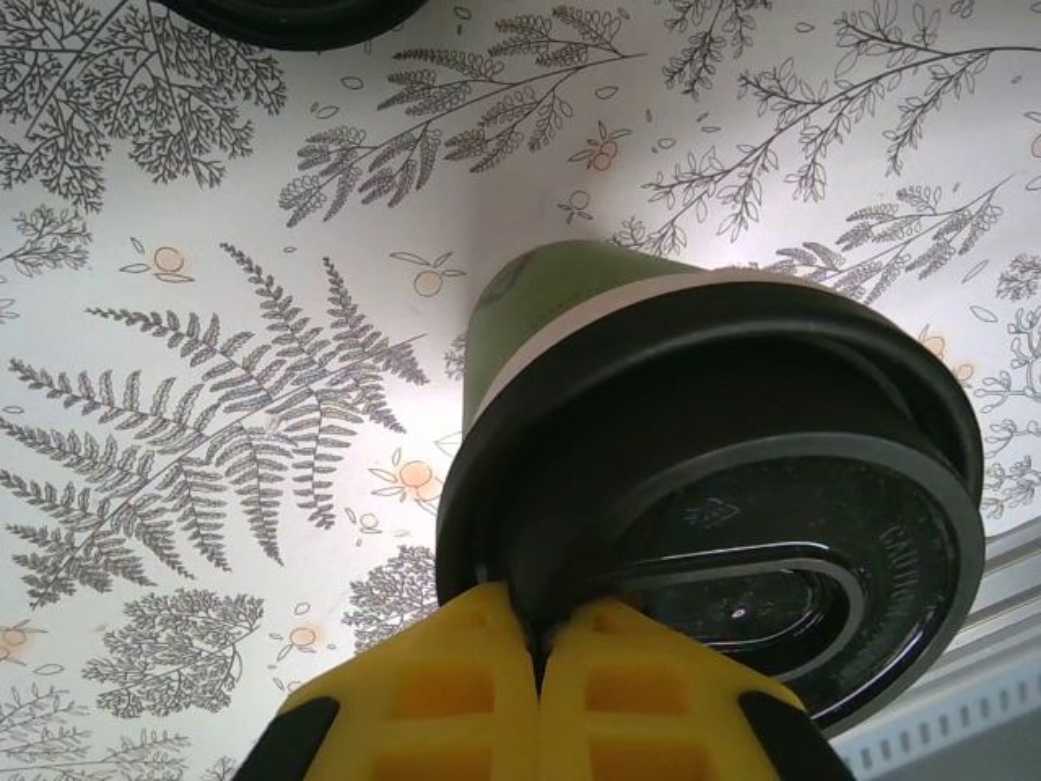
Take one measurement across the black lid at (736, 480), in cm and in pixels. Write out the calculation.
True span ≈ 7.4 cm
Opposite edges: (496, 400), (982, 562)
Span in pixels = √((982 − 496)² + (562 − 400)²) = 512 px
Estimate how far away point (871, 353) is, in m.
0.084
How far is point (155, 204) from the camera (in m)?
0.173
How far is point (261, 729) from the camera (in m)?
0.253
